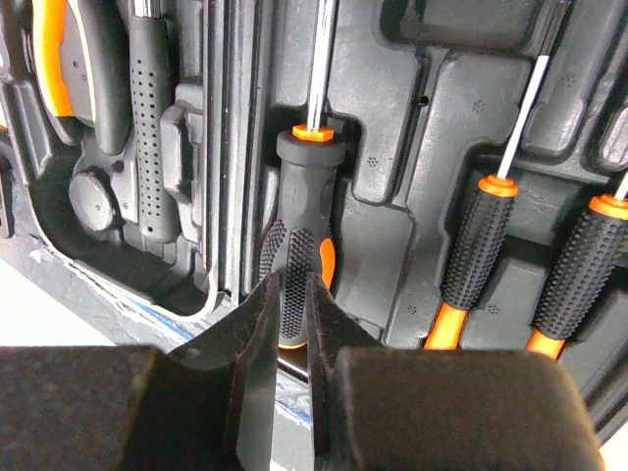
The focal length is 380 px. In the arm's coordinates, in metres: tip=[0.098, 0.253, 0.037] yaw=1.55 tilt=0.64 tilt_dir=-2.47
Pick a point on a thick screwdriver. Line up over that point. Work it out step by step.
Thick screwdriver: pixel (592, 250)
Going straight down, the gripper lands at: (295, 282)
Error right in the picture: about 0.092 m
Error up in the picture: about 0.029 m
Picture right, in the arm's axes = (cos(yaw), sin(yaw)) = (cos(1.55), sin(1.55)) = (0.021, 1.000)
Picture up, in the arm's axes = (-sin(yaw), cos(yaw)) = (-1.000, 0.021)
Move = error right * picture right + error up * picture up = 0.092 * (0.021, 1.000) + 0.029 * (-1.000, 0.021) = (-0.027, 0.093) m
Goal = tip + move = (0.098, 0.253) + (-0.027, 0.093) = (0.071, 0.346) m
Length of the move = sqrt((-0.027)^2 + 0.093^2) = 0.097 m
Lined up already (within 0.02 m)? 0.097 >= 0.02, so no
